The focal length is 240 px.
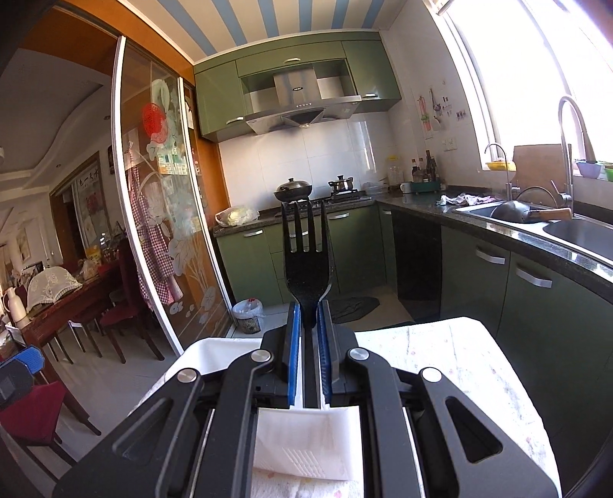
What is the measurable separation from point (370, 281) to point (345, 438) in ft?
6.073

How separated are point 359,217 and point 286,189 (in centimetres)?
61.4

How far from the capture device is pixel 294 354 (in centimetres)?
8.1

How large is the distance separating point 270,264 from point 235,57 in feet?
6.163

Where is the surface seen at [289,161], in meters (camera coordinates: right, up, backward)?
(-0.140, 0.872, -2.128)

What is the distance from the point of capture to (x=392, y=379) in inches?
2.56

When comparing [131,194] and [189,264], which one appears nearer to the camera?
[131,194]

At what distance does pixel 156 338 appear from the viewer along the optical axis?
1.783m

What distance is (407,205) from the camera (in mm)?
1185

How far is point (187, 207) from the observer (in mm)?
1443

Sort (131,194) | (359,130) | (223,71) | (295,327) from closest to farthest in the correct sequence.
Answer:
1. (295,327)
2. (131,194)
3. (223,71)
4. (359,130)

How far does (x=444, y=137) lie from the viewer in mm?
1325

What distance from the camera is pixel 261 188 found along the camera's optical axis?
7.204 ft

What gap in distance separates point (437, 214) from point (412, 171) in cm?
103.9

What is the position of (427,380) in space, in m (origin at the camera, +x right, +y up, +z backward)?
(0.041, -0.043, -0.063)

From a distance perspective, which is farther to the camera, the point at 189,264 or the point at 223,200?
the point at 223,200

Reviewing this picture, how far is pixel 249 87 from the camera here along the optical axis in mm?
1780
